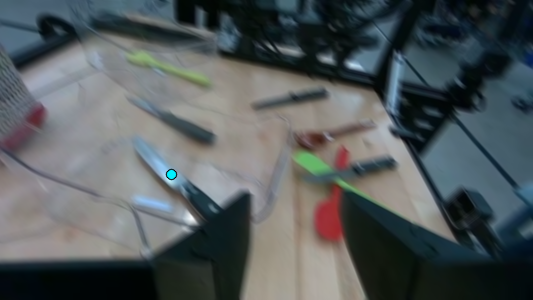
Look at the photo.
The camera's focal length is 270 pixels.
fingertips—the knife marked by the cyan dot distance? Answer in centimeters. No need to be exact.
Roughly 26 centimetres.
